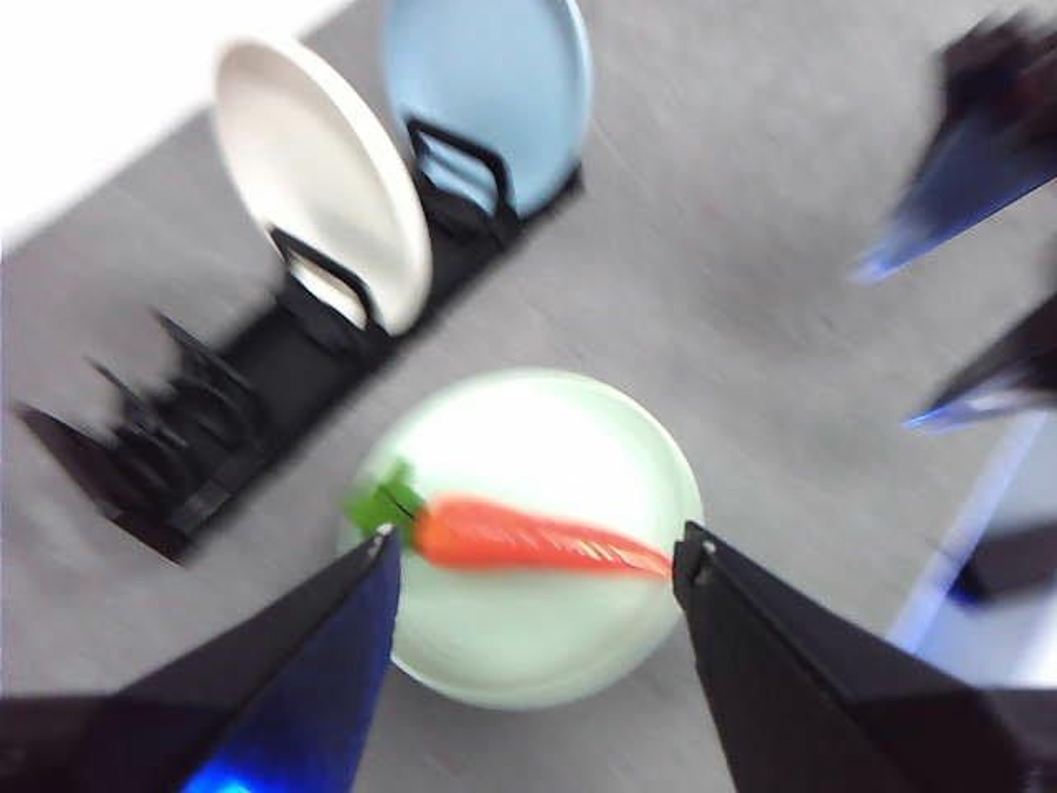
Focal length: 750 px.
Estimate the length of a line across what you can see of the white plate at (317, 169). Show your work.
Real span: about 19.6 cm
Opposite edges: (229, 47), (419, 314)
Span in the image = sqrt((419 - 229)^2 + (314 - 47)^2) = 328 px
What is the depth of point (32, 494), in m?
0.535
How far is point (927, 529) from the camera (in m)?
0.412
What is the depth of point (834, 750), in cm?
7.8
